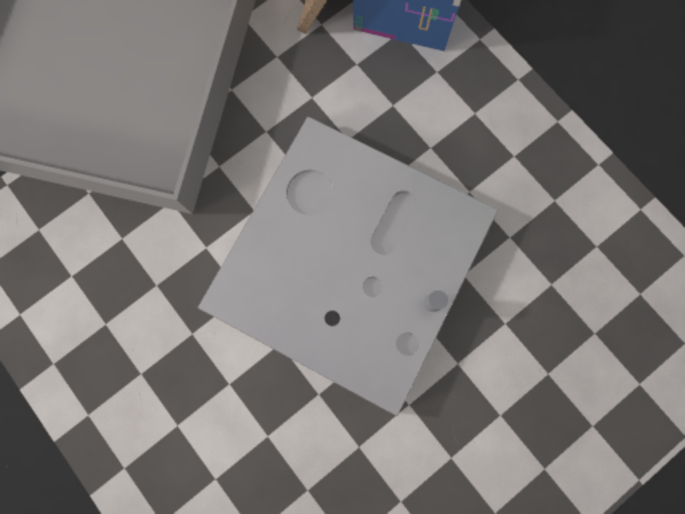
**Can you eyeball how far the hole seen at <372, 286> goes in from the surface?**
About 0.005 metres.

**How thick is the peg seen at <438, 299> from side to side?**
About 0.011 metres.

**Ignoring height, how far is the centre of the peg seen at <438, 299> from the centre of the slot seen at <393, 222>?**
About 0.057 metres.

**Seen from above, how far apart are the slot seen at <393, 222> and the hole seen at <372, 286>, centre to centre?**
About 0.044 metres.

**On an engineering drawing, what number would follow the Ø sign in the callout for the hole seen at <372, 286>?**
About 0.013 metres.

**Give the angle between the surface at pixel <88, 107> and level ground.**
About 0°.

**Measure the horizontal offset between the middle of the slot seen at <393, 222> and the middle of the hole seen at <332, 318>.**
About 0.073 metres.

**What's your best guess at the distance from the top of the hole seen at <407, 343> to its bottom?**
About 0.006 metres.

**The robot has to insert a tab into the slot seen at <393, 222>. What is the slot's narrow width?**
About 0.017 metres.

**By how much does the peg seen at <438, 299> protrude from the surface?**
About 0.021 metres.

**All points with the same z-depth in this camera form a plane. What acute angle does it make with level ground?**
About 10°.

